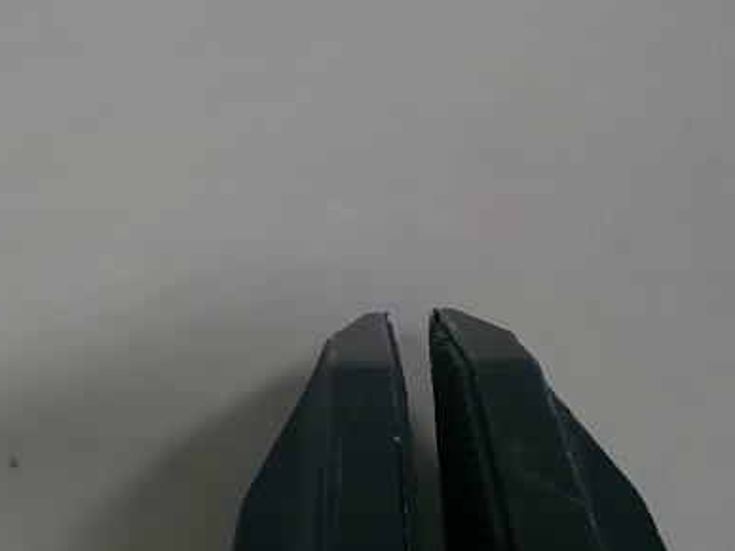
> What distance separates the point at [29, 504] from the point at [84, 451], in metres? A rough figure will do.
About 0.01 metres.
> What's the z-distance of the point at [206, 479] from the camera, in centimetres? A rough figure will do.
About 9 centimetres.
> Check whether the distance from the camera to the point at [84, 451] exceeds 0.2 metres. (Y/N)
N.
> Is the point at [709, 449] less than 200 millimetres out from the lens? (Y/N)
Y.
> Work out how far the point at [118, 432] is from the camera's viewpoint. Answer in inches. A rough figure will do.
About 4 inches.
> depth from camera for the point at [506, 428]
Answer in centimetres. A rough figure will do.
About 7 centimetres.
